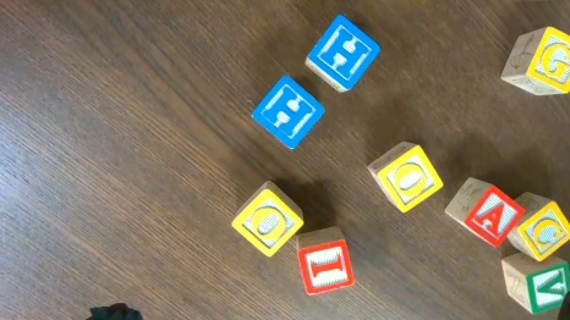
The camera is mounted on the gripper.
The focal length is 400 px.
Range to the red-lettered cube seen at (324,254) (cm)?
About 23.6 cm
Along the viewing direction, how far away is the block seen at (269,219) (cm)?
About 22.9 cm
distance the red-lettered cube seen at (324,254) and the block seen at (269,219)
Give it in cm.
About 3.9 cm
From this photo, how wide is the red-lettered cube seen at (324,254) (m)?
About 0.030 m
